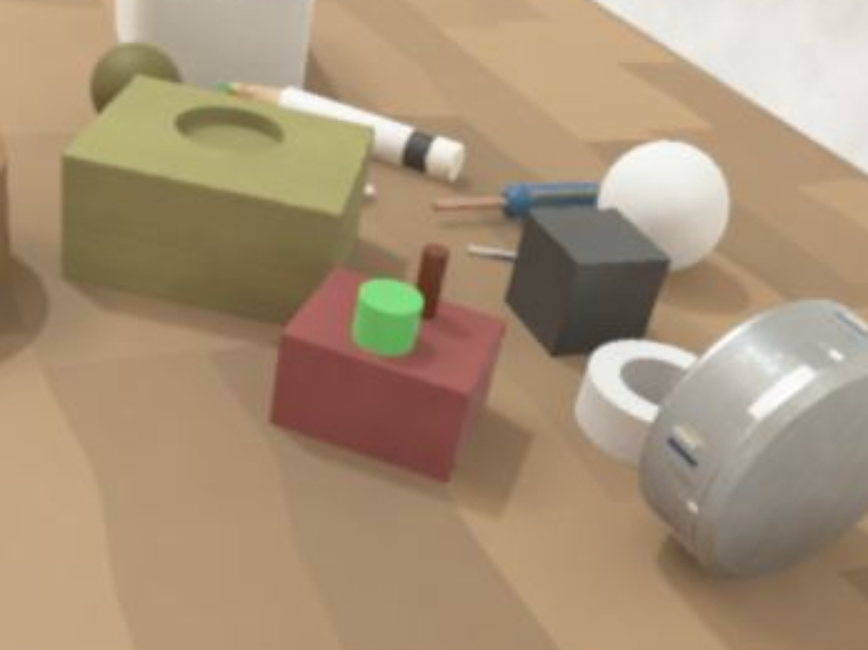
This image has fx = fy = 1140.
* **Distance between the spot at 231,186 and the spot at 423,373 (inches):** 4
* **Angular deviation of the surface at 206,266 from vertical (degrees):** 0
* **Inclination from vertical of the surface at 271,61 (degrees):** 0
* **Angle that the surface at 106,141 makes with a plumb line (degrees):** 90
